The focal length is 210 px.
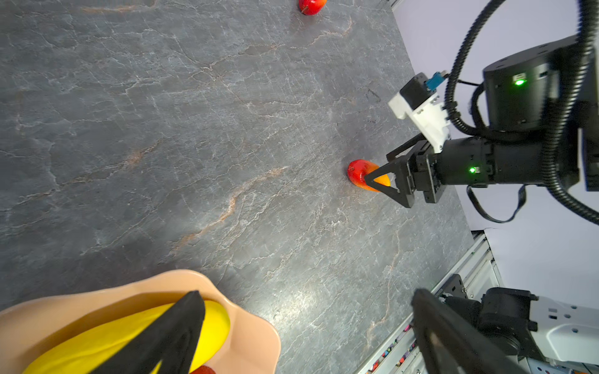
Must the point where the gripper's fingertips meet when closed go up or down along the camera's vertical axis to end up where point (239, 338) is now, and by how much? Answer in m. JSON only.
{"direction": "down", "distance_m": 0.090}

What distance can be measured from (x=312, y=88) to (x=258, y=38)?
118 millimetres

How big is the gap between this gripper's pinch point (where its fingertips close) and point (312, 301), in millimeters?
228

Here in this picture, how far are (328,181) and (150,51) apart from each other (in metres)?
0.29

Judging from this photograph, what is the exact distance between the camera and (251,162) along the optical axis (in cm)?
29.7

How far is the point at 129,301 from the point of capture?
0.17 m

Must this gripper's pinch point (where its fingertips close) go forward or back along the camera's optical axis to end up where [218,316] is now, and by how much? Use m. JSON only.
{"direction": "forward", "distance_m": 0.079}

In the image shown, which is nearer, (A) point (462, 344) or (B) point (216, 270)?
(A) point (462, 344)

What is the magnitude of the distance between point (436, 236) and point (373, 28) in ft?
1.68

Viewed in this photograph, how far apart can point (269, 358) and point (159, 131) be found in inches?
10.10

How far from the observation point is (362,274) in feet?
1.16

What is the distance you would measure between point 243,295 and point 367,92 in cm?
44.3

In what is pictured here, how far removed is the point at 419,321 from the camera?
0.09 metres

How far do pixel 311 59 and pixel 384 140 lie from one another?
219mm

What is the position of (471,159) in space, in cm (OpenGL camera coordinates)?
(19.6, 2.6, -24.5)

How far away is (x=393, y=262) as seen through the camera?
0.40 meters

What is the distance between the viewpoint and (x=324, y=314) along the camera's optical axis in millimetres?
302

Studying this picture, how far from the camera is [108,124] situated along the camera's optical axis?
0.22 m

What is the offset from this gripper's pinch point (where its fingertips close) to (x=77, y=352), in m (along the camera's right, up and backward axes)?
(-0.143, -0.050, -0.041)

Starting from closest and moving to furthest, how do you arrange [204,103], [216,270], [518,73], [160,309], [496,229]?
[160,309] < [518,73] < [216,270] < [204,103] < [496,229]

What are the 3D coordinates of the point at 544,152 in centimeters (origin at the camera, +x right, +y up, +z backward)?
(23.1, 2.8, -20.1)

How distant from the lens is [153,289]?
0.557 ft

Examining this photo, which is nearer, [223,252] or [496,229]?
[223,252]

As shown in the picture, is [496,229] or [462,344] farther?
[496,229]

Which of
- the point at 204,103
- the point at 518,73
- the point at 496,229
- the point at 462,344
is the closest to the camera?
the point at 462,344

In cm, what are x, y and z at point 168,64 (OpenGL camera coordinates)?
(-17.0, 14.3, -26.9)

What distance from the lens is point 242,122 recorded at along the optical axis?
30.3 centimetres
